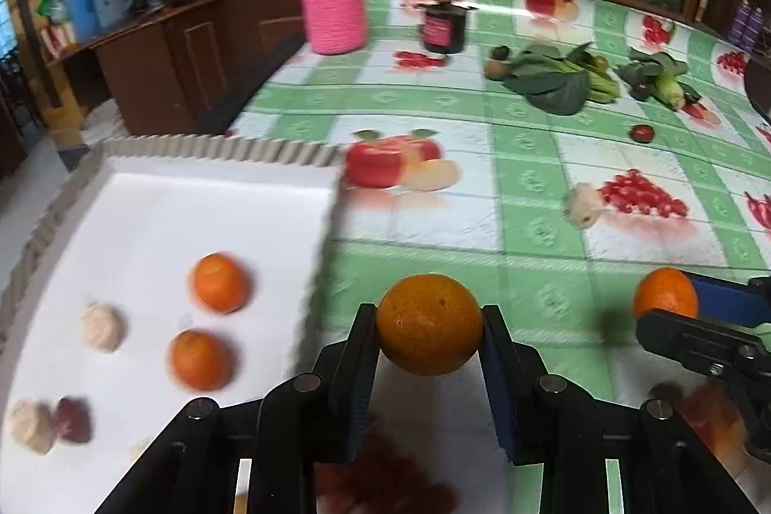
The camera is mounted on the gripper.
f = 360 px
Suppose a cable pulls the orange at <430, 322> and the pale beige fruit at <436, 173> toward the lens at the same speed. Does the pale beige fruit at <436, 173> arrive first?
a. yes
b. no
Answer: b
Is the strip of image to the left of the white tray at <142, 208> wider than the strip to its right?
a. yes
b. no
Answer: b
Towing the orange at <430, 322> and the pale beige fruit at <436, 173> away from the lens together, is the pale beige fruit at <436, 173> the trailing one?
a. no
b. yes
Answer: a
